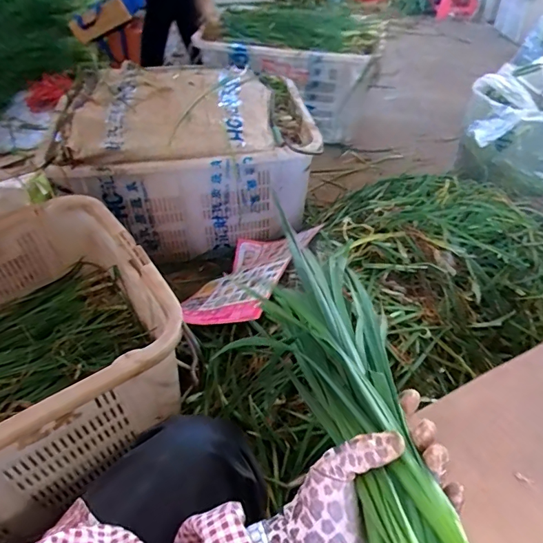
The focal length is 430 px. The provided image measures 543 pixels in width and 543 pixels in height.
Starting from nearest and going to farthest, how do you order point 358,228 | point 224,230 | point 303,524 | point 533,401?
point 303,524 < point 533,401 < point 358,228 < point 224,230

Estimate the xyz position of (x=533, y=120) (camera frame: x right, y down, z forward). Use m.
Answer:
(0.597, -0.344, 0.981)

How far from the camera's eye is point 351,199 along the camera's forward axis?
4.013 ft

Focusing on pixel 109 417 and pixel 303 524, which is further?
pixel 109 417

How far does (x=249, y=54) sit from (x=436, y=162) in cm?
76.3

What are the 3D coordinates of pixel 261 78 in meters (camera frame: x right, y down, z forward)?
(-0.029, -0.558, 1.243)

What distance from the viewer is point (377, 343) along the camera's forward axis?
39.9 cm

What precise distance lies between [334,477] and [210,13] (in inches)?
68.95

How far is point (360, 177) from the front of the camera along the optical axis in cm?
154.5

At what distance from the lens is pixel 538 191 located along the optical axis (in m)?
1.094

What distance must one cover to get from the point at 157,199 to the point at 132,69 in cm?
42.7

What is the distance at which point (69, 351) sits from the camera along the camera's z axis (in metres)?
0.806

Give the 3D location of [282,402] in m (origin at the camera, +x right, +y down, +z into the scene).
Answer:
(0.020, 0.241, 0.796)

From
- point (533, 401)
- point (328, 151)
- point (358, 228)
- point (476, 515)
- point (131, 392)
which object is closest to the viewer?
point (476, 515)

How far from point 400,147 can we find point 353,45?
1.358 feet

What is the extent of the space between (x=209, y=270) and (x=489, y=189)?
766 mm

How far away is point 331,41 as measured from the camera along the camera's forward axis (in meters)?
1.512

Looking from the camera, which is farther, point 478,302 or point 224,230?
point 224,230

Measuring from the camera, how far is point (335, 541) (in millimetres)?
288

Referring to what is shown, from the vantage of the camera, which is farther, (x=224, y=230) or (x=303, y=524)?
(x=224, y=230)

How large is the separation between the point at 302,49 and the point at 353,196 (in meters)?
0.532

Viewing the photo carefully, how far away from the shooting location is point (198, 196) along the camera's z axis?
103.9 cm

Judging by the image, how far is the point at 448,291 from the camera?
893 mm
